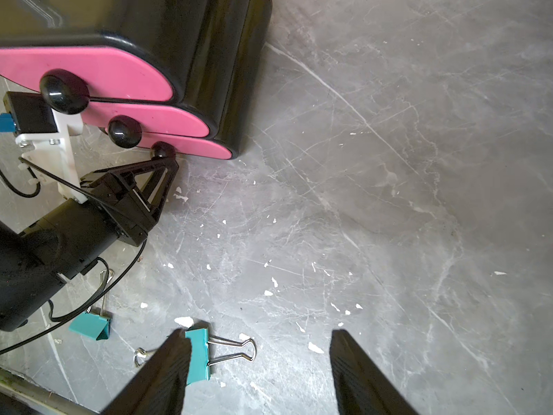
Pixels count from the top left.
Quick one: gripper-relative move to the round knob at pixel (x=63, y=88), all three components? Report lengths in centimetres.
Answer:
left: 14.6 centimetres, up: 8.5 centimetres, forward: 13.0 centimetres
